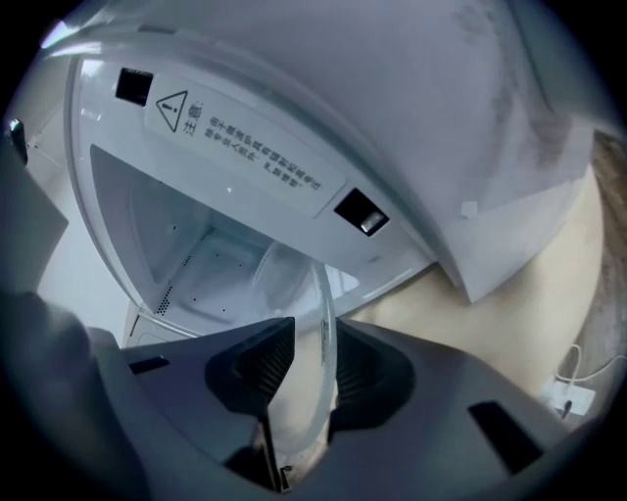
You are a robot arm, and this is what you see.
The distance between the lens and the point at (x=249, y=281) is 14.1 in.
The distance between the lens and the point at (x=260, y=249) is 16.4 in.
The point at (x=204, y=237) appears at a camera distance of 12.9 in.
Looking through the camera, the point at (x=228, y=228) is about 14.4 in away.
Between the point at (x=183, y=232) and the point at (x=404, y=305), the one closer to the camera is the point at (x=404, y=305).
